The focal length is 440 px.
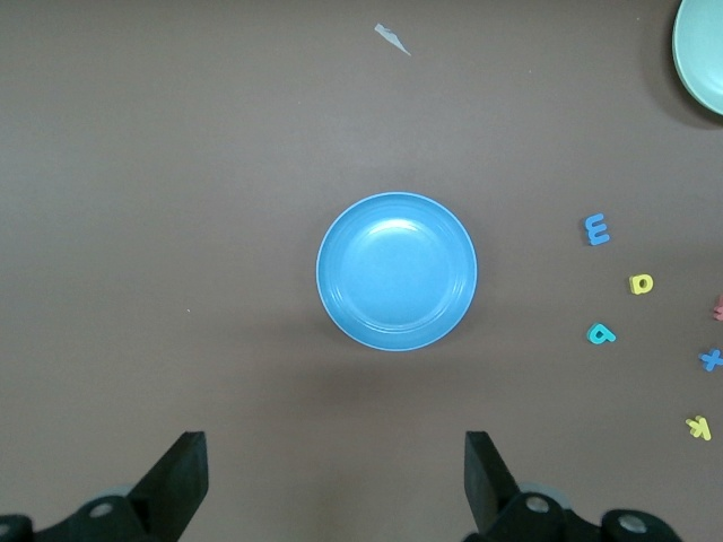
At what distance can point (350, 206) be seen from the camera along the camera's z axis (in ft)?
1.823

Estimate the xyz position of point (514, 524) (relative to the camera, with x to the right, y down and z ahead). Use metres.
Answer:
(0.034, 0.056, 0.097)

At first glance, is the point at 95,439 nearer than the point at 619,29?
No

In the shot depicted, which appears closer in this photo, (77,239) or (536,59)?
(536,59)

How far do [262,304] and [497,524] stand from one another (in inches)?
19.79

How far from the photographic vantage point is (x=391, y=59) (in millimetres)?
533

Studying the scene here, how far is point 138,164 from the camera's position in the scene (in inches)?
21.87

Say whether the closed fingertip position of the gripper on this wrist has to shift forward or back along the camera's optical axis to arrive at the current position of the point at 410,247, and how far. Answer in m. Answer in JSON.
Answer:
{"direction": "forward", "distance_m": 0.391}

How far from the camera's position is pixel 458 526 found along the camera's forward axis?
60.7cm

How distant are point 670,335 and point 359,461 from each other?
44.4 centimetres

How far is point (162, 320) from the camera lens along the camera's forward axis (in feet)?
1.904

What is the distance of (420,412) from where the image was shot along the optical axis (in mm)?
588

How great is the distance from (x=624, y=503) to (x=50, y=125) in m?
0.911

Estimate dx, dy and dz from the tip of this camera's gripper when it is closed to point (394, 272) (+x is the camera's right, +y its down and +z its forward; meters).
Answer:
(0.048, -0.067, 0.396)

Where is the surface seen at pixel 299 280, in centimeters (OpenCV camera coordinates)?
(-8.5, 0.6, 56.9)

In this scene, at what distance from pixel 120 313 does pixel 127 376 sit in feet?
0.288

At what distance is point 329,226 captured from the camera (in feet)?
1.837

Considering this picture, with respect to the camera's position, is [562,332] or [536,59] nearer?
[536,59]

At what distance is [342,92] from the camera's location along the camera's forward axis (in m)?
0.539

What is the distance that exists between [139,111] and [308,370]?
39.6 centimetres

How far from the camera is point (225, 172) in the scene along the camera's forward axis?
0.554 meters

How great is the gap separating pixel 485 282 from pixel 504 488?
467mm

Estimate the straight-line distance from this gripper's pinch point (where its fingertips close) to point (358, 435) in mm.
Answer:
456

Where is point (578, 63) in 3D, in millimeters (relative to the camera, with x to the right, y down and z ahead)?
(260, -258, 528)

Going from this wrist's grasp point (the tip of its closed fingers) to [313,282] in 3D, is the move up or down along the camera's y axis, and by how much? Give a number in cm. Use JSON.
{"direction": "up", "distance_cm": 5.3}
